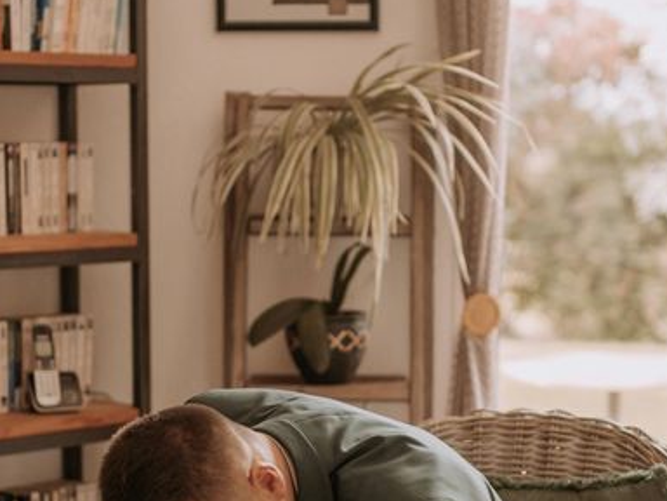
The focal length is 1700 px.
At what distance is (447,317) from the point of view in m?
4.32

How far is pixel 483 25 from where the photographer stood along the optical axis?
4162 millimetres

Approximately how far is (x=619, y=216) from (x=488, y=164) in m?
1.87

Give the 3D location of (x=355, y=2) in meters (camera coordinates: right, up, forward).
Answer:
(0.05, 0.62, 4.23)

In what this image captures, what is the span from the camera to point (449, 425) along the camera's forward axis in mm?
2946

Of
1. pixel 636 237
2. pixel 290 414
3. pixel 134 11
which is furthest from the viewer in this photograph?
pixel 636 237

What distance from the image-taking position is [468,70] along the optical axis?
163 inches

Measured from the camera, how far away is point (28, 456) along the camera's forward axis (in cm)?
409

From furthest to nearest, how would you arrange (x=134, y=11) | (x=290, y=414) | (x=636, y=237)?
(x=636, y=237) → (x=134, y=11) → (x=290, y=414)

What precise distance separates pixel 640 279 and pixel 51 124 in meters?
2.64

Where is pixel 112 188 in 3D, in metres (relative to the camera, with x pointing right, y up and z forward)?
(-0.55, 0.15, 4.18)

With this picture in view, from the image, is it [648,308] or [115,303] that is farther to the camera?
[648,308]

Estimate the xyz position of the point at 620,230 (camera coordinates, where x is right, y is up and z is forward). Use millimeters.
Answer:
(1010, 70, 5979)

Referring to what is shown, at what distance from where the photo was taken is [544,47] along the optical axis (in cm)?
578

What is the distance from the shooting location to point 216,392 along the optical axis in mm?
2514

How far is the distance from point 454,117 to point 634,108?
1.77 metres

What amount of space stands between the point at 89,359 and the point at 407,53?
111 cm

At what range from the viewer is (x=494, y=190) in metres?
4.16

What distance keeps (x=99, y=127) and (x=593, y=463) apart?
1.75 metres

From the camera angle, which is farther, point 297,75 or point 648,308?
point 648,308

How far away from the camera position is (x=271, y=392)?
8.11 ft

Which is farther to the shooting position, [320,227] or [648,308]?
[648,308]

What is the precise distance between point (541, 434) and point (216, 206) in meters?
1.35
